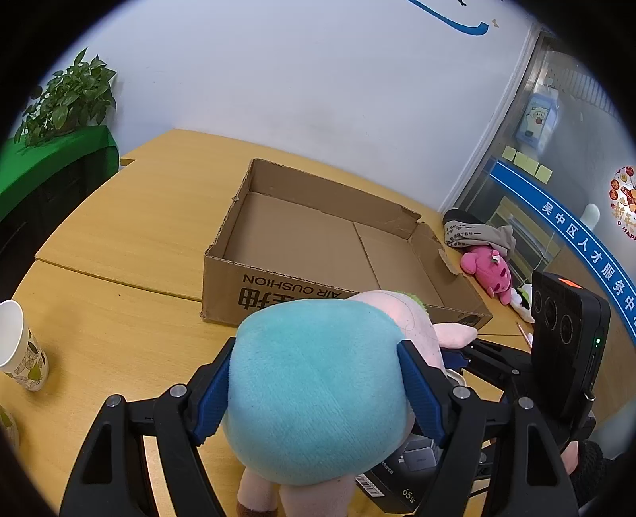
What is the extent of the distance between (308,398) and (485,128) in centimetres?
135.4

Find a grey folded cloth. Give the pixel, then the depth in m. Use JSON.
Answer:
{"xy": [477, 233], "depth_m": 0.726}

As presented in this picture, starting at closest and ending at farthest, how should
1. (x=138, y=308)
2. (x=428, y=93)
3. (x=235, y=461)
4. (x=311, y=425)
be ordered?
(x=311, y=425) < (x=235, y=461) < (x=138, y=308) < (x=428, y=93)

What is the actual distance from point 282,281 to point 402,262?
36.5 cm

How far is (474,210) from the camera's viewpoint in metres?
1.08

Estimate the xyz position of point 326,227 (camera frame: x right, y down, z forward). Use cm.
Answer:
(1.5, -9.8, 49.6)

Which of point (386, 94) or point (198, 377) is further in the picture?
point (386, 94)

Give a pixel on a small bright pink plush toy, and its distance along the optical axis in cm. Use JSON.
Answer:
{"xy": [489, 271], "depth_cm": 61.2}

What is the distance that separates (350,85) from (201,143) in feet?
1.90

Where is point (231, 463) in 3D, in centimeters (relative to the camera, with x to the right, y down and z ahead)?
(-7.6, 16.2, 15.4)

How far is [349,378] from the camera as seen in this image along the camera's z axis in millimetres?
88

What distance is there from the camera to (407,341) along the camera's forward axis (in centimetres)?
10.7

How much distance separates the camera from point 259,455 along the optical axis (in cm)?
7.7

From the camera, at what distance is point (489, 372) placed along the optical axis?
0.15 m

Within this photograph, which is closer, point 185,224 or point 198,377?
point 198,377

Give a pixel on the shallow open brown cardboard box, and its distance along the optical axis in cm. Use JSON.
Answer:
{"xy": [318, 235], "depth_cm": 45.9}

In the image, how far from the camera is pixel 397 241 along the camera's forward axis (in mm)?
585

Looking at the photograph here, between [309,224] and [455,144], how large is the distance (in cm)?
94.0

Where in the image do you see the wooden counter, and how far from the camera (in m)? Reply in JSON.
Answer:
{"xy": [119, 239], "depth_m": 0.268}

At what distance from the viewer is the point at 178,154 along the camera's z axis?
1.742 ft

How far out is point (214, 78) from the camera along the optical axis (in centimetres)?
61.2
